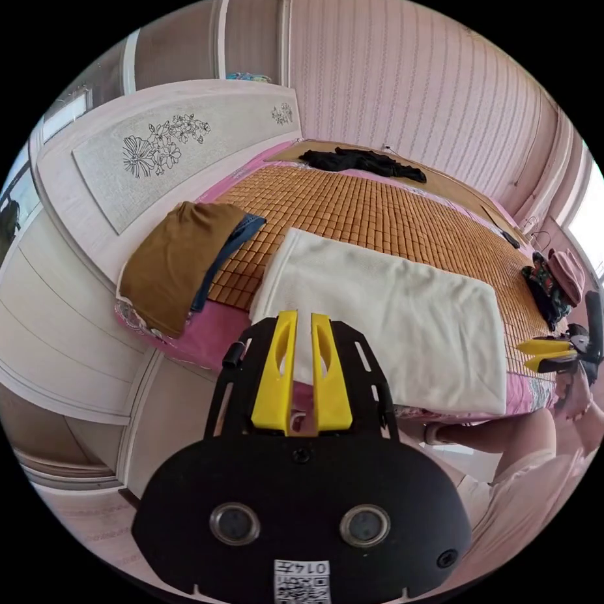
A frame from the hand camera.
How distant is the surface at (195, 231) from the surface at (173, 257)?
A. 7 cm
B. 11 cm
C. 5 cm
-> A
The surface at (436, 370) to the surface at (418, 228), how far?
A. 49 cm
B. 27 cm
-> A
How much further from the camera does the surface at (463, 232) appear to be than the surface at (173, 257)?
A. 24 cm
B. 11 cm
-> A
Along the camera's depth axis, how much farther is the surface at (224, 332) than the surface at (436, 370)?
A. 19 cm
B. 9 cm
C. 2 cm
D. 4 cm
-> B
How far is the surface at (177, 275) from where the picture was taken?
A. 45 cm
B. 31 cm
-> B
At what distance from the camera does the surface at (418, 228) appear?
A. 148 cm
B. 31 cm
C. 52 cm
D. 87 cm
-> C
